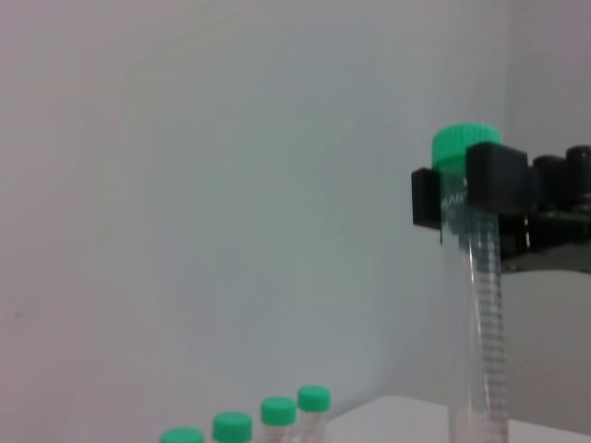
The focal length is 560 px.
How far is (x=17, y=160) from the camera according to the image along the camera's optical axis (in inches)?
14.49

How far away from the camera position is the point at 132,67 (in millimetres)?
428

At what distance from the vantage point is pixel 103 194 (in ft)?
1.349

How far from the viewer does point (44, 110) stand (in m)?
0.380

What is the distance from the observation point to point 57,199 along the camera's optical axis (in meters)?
0.387

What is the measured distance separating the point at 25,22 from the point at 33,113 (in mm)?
59

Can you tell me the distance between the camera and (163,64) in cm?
44.8

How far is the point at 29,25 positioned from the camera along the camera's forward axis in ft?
1.225

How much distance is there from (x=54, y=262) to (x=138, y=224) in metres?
0.068

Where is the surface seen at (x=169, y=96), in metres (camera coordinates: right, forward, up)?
(-0.096, 0.452, 0.102)

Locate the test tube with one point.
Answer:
(475, 305)

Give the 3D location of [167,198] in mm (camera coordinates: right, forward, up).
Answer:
(-98, 451, 20)

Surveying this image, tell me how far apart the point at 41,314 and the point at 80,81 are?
163mm

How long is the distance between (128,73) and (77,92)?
46 mm

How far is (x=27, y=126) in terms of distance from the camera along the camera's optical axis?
14.67 inches
